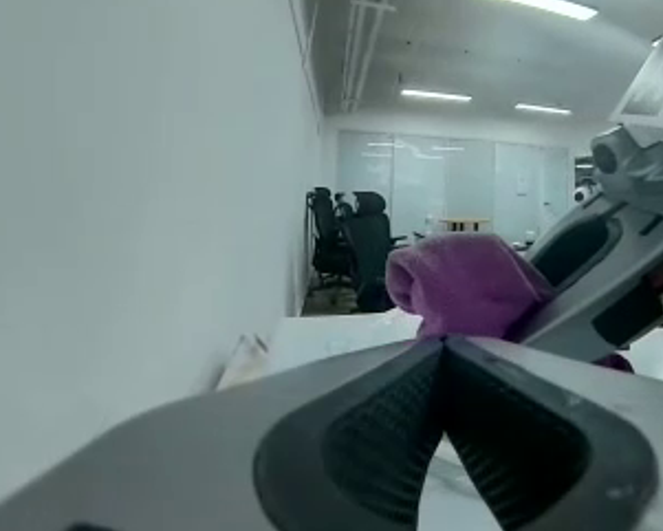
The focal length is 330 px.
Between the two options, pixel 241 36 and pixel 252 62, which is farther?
pixel 252 62

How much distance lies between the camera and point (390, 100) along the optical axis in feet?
16.181

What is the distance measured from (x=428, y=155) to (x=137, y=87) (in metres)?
5.119

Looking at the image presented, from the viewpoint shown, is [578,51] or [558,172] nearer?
[578,51]

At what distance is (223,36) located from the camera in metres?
0.746

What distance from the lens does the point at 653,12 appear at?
194.5 cm

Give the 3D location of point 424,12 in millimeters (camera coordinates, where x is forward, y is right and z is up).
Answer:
(3325, 1021, 3217)

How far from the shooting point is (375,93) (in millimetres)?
4959

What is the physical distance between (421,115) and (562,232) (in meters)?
5.464

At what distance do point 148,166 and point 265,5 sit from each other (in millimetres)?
953

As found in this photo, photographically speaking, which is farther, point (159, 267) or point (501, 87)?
point (501, 87)

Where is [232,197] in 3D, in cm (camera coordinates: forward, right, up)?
(105.4, -31.4, 20.2)

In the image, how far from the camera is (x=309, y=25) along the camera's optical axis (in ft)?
7.284

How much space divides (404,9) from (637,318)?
15.292ft

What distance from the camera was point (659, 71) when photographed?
0.281 feet

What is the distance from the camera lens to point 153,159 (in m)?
0.550

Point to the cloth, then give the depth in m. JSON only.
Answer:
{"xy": [465, 283], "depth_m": 0.132}

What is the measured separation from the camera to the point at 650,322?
0.096 meters
